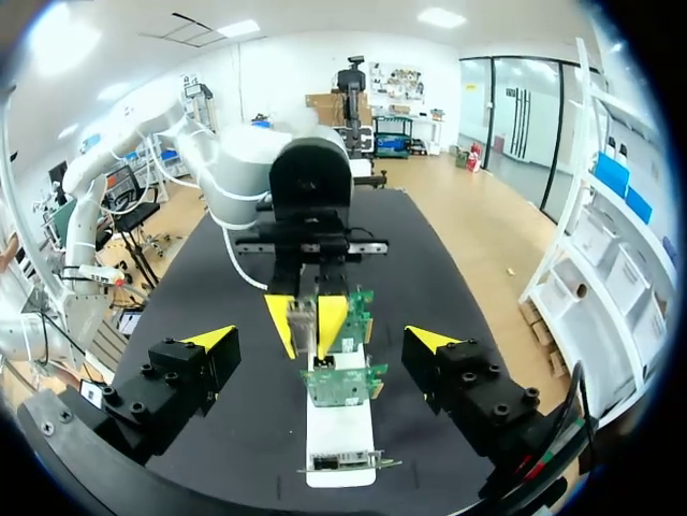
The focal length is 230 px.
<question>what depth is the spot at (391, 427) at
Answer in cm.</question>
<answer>Approximately 21.0 cm</answer>
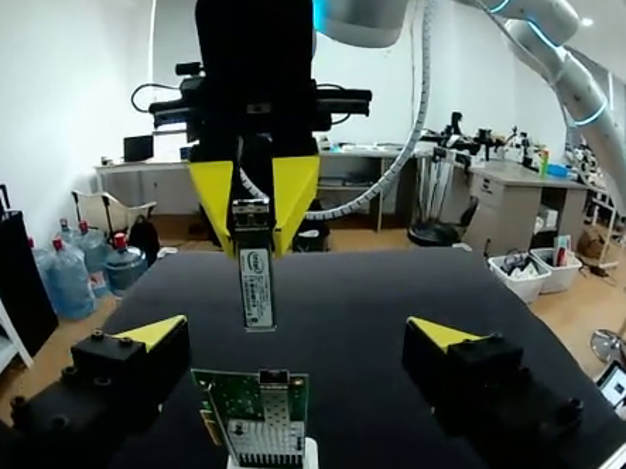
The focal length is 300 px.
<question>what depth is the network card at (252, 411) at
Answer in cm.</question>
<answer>Approximately 15.7 cm</answer>
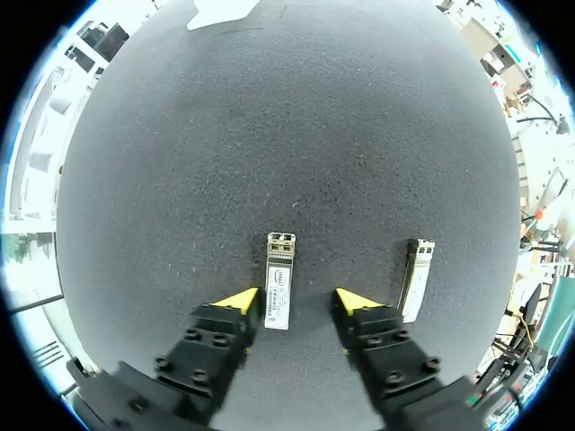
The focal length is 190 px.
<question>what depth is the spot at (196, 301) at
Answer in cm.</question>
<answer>Approximately 9.7 cm</answer>
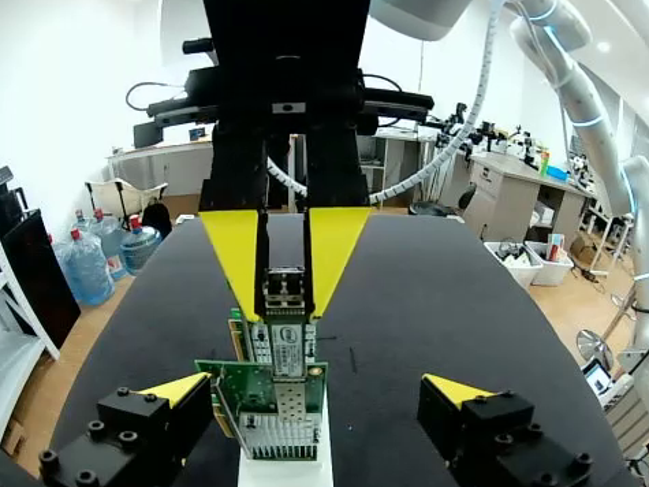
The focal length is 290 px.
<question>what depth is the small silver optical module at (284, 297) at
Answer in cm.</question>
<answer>Approximately 10.2 cm</answer>
